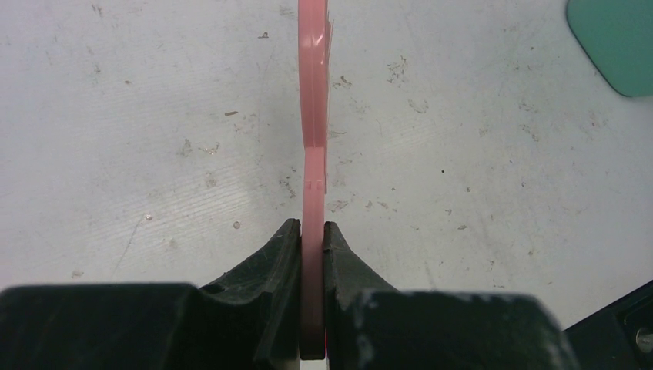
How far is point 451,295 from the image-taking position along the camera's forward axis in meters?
0.03

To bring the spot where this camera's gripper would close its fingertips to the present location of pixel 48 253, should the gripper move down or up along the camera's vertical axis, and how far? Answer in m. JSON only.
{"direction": "down", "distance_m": 0.037}

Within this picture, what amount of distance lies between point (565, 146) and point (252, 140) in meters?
0.40

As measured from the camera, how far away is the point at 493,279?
1.230 ft

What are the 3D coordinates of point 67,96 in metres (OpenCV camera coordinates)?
(-0.231, -0.083, 0.296)

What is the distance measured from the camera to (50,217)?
11.06 inches

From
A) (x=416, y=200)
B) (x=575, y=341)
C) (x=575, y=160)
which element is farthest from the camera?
(x=575, y=160)

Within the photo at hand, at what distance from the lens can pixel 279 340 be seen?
0.258ft

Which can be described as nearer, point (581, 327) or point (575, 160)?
point (581, 327)

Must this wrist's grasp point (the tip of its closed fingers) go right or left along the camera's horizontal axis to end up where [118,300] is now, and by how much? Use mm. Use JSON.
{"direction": "left", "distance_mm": 16}

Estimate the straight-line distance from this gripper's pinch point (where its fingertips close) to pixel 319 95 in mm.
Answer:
58

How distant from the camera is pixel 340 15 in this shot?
0.37m

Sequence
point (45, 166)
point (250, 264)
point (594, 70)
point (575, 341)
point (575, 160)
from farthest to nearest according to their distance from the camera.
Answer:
point (594, 70), point (575, 160), point (575, 341), point (45, 166), point (250, 264)

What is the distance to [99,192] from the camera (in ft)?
0.96

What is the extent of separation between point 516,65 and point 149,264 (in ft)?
1.57

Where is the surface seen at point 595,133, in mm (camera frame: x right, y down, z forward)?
(363, -74, 441)

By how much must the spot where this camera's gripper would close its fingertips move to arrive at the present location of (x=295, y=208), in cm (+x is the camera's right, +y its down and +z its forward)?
(-2.4, 0.2, 18.3)

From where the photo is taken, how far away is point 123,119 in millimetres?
305

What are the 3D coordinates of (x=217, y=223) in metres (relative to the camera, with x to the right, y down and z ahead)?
(-0.101, 0.033, 0.313)

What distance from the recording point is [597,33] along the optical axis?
0.43m

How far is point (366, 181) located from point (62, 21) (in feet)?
1.06

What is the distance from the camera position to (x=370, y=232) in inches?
13.69

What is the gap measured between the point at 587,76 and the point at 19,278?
67.7 centimetres

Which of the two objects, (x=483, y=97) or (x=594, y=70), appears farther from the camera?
(x=594, y=70)

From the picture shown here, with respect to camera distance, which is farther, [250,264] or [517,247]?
[517,247]

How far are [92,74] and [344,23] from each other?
260 millimetres

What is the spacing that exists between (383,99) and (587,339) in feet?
1.23
